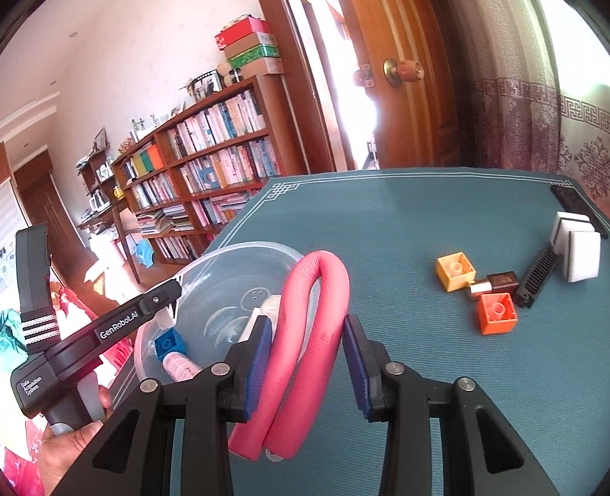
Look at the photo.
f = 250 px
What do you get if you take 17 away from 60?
Forty-three
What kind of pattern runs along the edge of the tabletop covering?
It has pale border lines with a Greek key style design at the corner.
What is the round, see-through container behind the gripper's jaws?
Bowl
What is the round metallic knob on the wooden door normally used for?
Opening
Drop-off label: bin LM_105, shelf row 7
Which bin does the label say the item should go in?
The label says it should go in bin LM_105.
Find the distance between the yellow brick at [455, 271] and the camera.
roughly 8.0 in
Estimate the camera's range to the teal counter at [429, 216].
roughly 12.4 in
